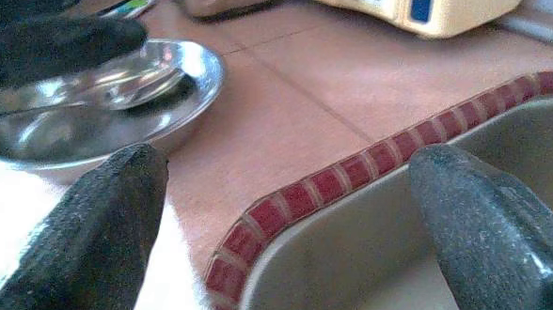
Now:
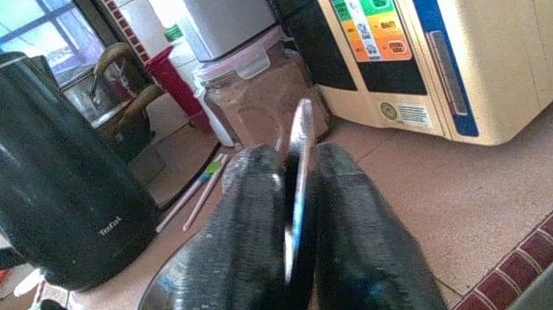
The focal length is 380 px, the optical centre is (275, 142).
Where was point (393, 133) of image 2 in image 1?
[343, 17]
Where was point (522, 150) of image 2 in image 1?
[456, 54]
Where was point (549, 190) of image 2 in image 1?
[470, 84]
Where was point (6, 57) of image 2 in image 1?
out of view
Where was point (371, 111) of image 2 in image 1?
out of view
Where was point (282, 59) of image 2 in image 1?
out of view
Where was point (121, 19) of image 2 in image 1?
out of view
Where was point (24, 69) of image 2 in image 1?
out of view
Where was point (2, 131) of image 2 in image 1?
out of view
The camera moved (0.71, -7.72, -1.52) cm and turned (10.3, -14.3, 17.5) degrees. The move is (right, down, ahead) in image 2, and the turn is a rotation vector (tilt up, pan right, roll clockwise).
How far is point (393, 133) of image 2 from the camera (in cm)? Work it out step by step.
In image 1: (343, 17)
Lens distortion: small
Without the rotation = (343, 17) rotated by (-10.3, 14.3, -17.5) degrees = (408, 54)
Parallax in y = 54 - 133 = -79 px
Pixels from centre = 54 - 142 = -88 px
Depth = (focal length * move down - pixels from centre * move ahead) / parallax = (380 * (-7.72) - (-88) * (-1.52)) / (-79) = (-2933.6 - 133.76) / (-79) = -3067.36 / (-79) = 38.8 cm
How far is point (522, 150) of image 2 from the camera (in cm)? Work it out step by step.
In image 1: (456, 54)
Lens distortion: small
Without the rotation = (456, 54) rotated by (-10.3, 14.3, -17.5) degrees = (547, 44)
Parallax in y = 44 - 150 = -106 px
Pixels from centre = 44 - 142 = -98 px
Depth = (focal length * move down - pixels from centre * move ahead) / parallax = (380 * (-7.72) - (-98) * (-1.52)) / (-106) = (-2933.6 - 148.96) / (-106) = -3082.56 / (-106) = 29.1 cm
